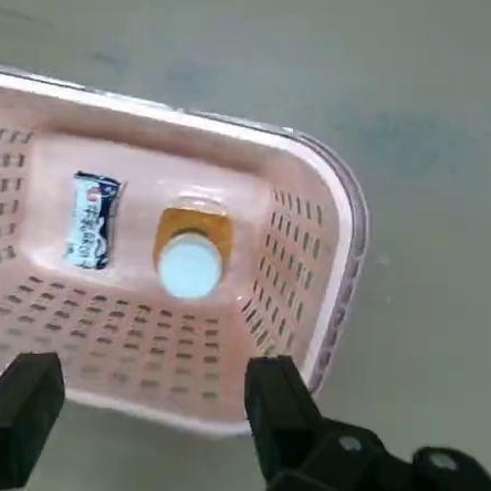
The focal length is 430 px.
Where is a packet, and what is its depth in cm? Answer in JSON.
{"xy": [94, 220], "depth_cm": 40.1}
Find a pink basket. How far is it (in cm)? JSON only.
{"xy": [350, 216], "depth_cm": 24.3}
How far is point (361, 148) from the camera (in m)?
0.404
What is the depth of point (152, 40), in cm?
39.7
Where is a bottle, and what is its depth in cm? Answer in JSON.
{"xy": [189, 256], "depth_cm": 26.1}
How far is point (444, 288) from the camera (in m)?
0.424
